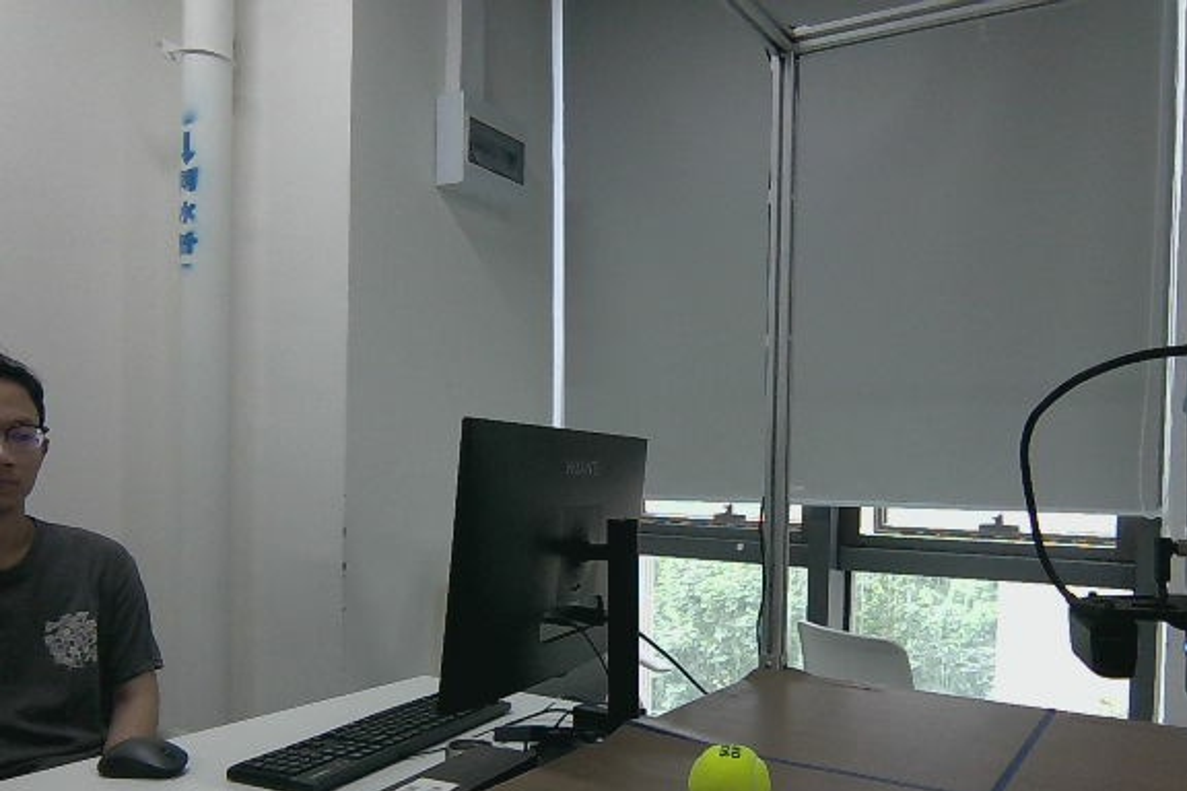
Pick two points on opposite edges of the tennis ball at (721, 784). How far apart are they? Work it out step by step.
True size ≈ 6.7 cm
Edge pixels: (689, 784), (769, 784)
Size in pixels = 769 - 689 = 80 px
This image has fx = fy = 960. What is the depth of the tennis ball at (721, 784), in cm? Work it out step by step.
Depth = focal length × true size / size in pixels = 960 × 6.7 / 80 = 80.4 cm
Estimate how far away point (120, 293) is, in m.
2.454
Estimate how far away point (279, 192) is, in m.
2.349
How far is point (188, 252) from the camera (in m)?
2.319
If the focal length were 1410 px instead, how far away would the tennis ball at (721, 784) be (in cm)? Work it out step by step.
Depth = focal length × true size / size in pixels = 1410 × 6.7 / 80 = 118.1 cm
